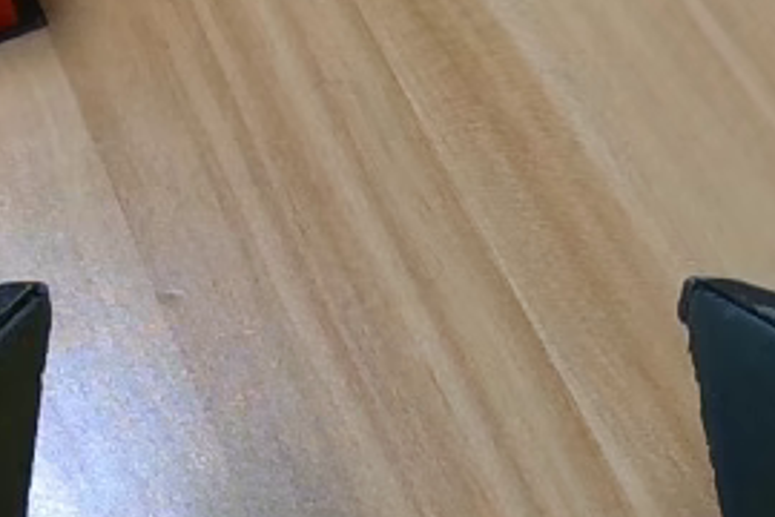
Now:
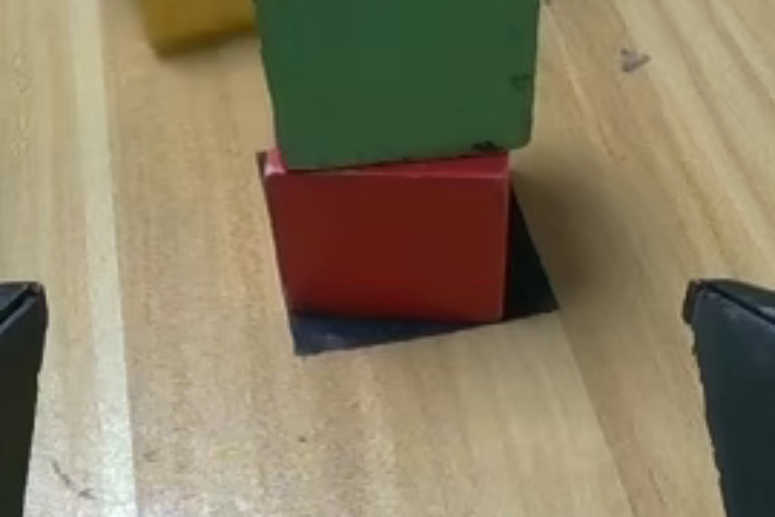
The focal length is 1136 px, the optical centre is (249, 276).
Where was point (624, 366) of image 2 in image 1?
[106, 68]
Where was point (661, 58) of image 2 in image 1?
out of view
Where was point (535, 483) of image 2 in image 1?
[32, 187]
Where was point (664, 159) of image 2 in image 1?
out of view
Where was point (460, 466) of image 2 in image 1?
out of view
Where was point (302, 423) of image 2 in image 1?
out of view
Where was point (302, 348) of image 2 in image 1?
out of view
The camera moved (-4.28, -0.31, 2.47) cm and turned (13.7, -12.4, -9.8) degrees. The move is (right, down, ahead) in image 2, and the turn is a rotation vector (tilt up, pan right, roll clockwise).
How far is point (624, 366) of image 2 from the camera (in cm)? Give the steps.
In image 1: (106, 68)
Lens distortion: small
Corrected for the turn = (106, 68) rotated by (-13.7, 12.4, 9.8) degrees = (367, 342)
Parallax in x = 367 - 624 = -257 px
Pixels from centre = 367 - 249 = 118 px
Depth = (focal length · move right - pixels from centre · move ahead) / parallax = (1136 · (-4.28) - 118 · 2.47) / (-257) = (-4862.08 - 291.46) / (-257) = -5153.54 / (-257) = 20.1 cm
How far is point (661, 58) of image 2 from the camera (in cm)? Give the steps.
In image 1: out of view, so can't triangulate
Depth by eye ≈ 24.5 cm
